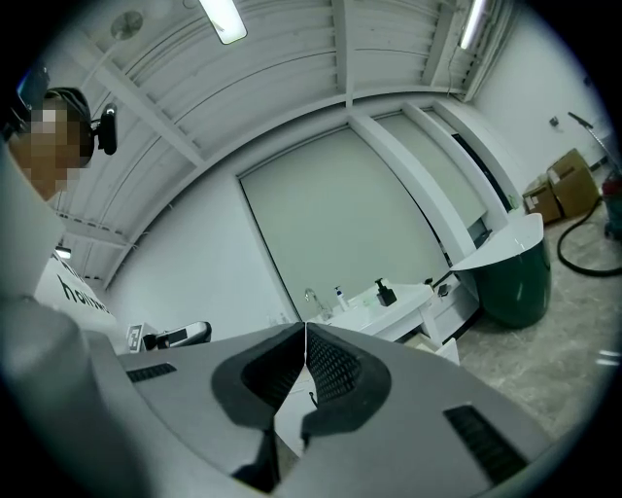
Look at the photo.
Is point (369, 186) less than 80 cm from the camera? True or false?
false
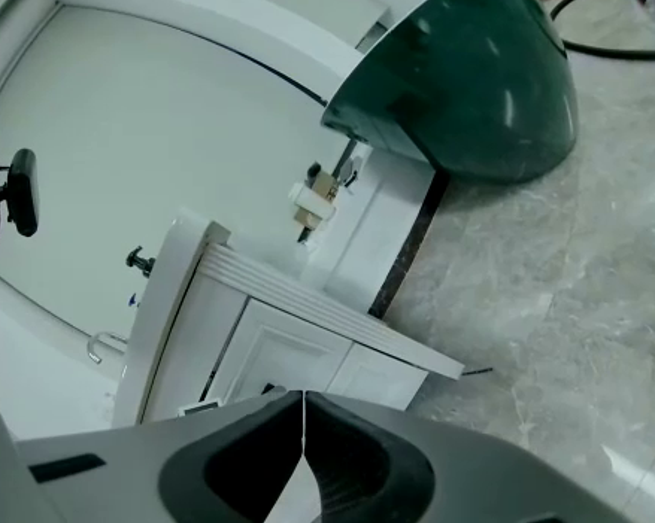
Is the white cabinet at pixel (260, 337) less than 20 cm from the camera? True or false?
false
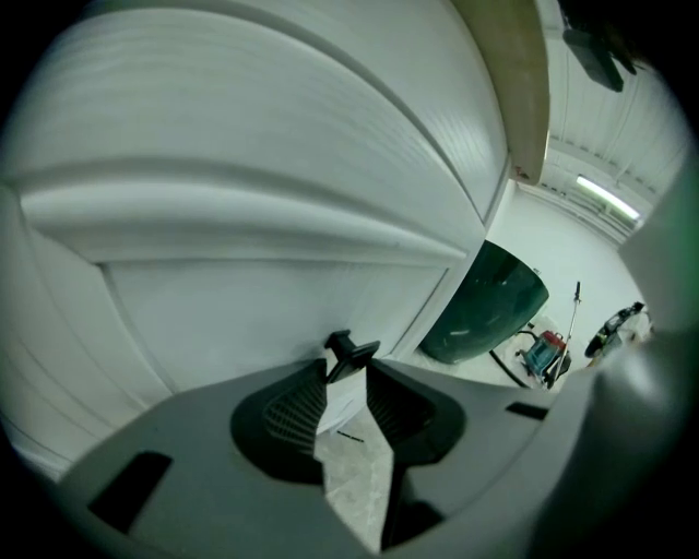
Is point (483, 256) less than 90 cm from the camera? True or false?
true
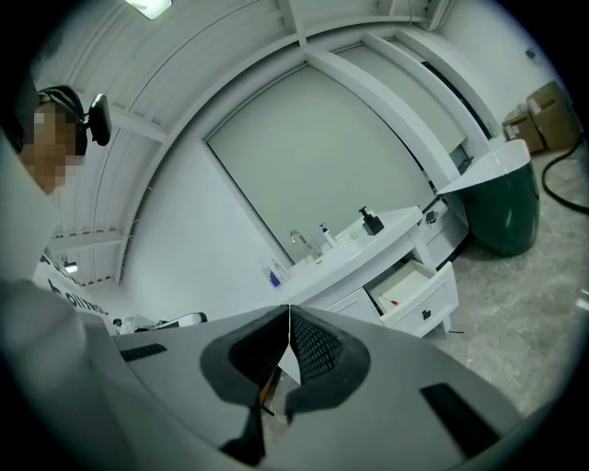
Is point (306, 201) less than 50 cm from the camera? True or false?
false
